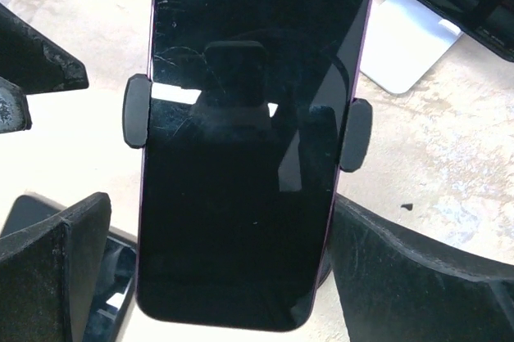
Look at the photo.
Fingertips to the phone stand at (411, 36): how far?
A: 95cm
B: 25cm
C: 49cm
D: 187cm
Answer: B
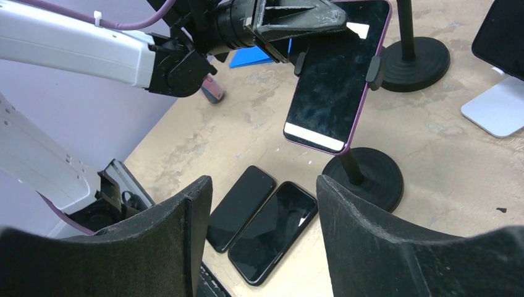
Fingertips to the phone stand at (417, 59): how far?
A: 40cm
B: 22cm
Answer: A
